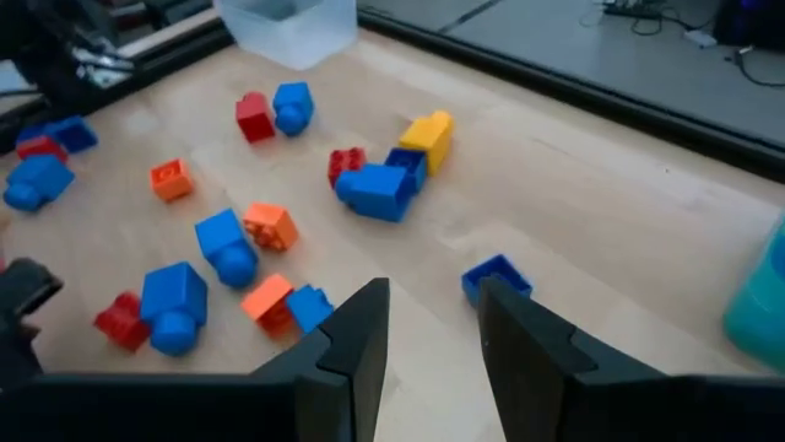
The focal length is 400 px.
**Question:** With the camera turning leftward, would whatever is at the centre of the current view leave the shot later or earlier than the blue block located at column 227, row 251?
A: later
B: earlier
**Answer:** B

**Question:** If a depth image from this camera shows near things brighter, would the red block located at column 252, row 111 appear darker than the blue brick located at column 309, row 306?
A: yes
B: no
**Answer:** A

